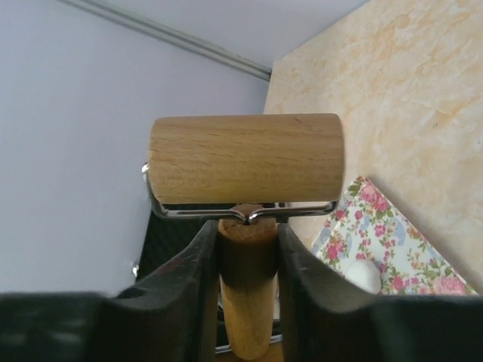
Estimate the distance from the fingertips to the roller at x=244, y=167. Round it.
5 cm.
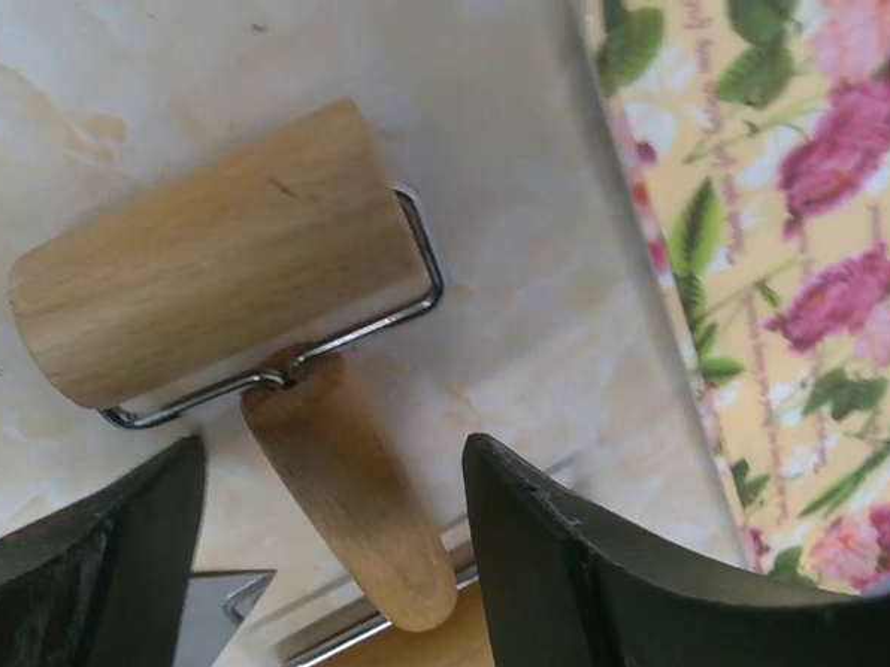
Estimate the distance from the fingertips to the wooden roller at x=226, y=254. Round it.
7 cm.
